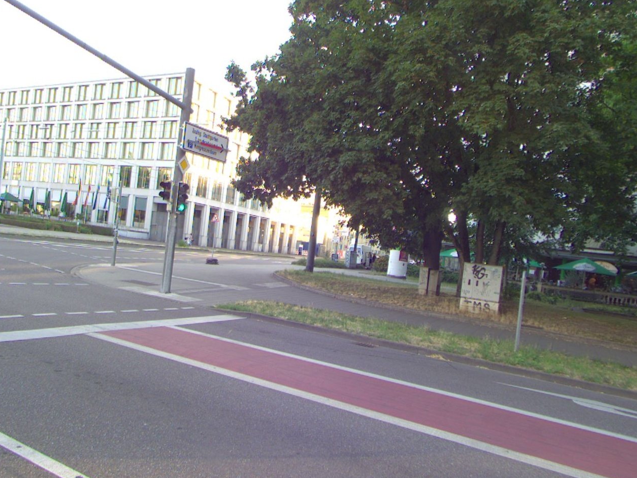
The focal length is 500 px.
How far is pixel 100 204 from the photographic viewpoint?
238ft

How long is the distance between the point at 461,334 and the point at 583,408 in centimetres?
559

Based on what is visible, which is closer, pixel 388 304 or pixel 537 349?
pixel 537 349

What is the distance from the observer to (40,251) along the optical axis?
2159cm

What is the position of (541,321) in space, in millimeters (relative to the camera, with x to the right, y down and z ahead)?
(6628, 2409, 15977)

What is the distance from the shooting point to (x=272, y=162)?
1804 centimetres

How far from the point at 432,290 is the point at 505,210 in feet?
18.8

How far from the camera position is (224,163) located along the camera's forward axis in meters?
15.4

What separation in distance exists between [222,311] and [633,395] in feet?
27.2

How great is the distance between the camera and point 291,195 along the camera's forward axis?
2151 centimetres

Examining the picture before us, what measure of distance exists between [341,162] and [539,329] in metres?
7.13

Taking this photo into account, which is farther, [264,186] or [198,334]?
[264,186]

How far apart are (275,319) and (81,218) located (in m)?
68.2

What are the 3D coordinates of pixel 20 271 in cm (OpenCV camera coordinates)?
(-930, 96, 1450)

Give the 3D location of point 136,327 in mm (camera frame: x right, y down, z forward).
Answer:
(-3180, 1485, 8332)

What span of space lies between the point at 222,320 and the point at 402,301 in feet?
27.5

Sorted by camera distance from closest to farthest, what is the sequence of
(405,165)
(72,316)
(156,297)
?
(72,316) < (156,297) < (405,165)

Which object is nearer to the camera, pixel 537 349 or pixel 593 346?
pixel 537 349

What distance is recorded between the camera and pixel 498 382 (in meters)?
8.51

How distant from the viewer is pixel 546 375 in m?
9.36

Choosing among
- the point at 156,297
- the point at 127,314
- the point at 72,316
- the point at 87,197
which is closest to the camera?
the point at 72,316

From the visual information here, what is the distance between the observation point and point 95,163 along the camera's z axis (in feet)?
241

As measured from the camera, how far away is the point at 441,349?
1032 cm
